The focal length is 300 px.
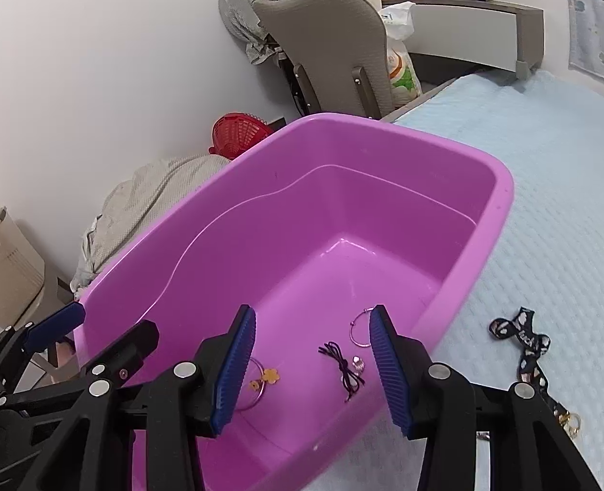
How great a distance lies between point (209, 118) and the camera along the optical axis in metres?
1.134

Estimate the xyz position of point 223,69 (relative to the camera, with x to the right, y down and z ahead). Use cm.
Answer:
(-33.6, -73.5, 105.3)

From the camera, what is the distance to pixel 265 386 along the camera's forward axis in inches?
12.54

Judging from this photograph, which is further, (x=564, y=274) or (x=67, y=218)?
(x=67, y=218)

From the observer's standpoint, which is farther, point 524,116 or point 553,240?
point 524,116

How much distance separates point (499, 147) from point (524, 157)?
5.8 cm

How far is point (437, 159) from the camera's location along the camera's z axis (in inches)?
9.54

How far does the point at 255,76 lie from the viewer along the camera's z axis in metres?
1.155

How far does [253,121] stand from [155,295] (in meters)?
0.827

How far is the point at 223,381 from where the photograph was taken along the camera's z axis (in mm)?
79

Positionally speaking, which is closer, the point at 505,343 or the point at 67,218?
the point at 505,343

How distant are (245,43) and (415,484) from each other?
1.426 m

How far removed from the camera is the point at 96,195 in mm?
978

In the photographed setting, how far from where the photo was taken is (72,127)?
79.4 cm

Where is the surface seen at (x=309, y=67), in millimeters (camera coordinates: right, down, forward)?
(20, -562, 814)

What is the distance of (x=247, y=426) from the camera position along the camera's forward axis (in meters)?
0.291

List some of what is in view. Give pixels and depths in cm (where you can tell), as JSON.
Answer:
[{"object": "ring", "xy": [361, 327]}, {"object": "bed", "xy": [574, 206]}, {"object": "black ribbon", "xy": [525, 342], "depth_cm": 23.5}]

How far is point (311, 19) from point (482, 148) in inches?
20.58
